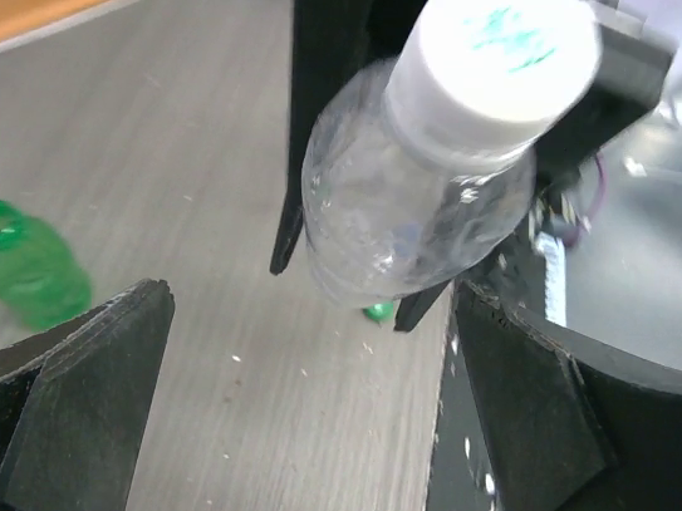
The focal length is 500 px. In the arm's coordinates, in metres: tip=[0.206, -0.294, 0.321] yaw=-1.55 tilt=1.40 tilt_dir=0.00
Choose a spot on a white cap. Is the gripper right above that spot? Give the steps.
White cap: pixel (503, 52)
Going straight down, the gripper lands at: (254, 433)
Error right in the image ≈ 0.017 m
Error up in the image ≈ 0.007 m
Image right, in the arm's axes = (cos(yaw), sin(yaw)) = (cos(-1.55), sin(-1.55)) = (0.021, -1.000)
Image up, in the arm's axes = (-sin(yaw), cos(yaw)) = (1.000, 0.021)
Move = error right × image right + error up × image up = 0.017 × (0.021, -1.000) + 0.007 × (1.000, 0.021) = (0.007, -0.017) m
Goal = tip + move = (0.206, -0.294) + (0.007, -0.017) = (0.213, -0.311) m
Length of the move = √(0.007² + (-0.017)²) = 0.018 m
Lined up (within 0.02 m)? 0.018 < 0.02, so yes
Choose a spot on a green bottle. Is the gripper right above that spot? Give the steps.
Green bottle: pixel (28, 266)
Going straight down, the gripper lands at: (254, 433)
Error right in the image ≈ -0.163 m
Error up in the image ≈ 0.084 m
Image right, in the arm's axes = (cos(yaw), sin(yaw)) = (cos(-1.55), sin(-1.55)) = (0.021, -1.000)
Image up, in the arm's axes = (-sin(yaw), cos(yaw)) = (1.000, 0.021)
Move = error right × image right + error up × image up = -0.163 × (0.021, -1.000) + 0.084 × (1.000, 0.021) = (0.081, 0.165) m
Goal = tip + move = (0.206, -0.294) + (0.081, 0.165) = (0.287, -0.129) m
Length of the move = √(0.081² + 0.165²) = 0.184 m
Lined up (within 0.02 m)? 0.184 ≥ 0.02, so no
